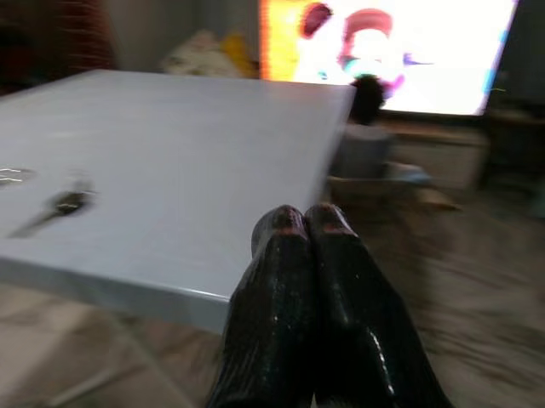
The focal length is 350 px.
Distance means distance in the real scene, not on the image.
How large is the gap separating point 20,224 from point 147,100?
1.646ft

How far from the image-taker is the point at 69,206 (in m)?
0.358

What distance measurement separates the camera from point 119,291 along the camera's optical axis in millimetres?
275

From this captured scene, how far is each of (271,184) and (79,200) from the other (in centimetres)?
21.0

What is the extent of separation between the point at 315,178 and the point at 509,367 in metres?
0.907

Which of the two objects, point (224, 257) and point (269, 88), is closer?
point (224, 257)

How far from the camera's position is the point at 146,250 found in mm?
300

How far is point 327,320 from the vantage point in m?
0.061

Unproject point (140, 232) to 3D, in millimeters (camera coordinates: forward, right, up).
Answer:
(323, -124, -31)

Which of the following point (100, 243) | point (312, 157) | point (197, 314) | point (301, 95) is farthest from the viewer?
point (301, 95)

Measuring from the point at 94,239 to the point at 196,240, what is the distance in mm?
94

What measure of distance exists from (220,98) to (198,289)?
2.015 ft

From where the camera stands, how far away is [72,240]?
1.033 feet

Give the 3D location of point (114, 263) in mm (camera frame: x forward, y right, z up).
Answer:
(285, -131, -54)

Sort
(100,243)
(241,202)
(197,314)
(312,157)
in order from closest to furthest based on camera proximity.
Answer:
1. (197,314)
2. (100,243)
3. (241,202)
4. (312,157)

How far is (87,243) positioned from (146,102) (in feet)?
1.751

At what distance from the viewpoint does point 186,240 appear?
312 mm

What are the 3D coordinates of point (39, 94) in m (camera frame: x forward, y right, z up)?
(0.826, -0.559, 0.249)

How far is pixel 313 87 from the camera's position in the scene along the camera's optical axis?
2.756ft

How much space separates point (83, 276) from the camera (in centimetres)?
28.0

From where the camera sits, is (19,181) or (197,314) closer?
(197,314)

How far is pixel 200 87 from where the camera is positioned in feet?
2.768

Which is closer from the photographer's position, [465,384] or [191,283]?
[191,283]
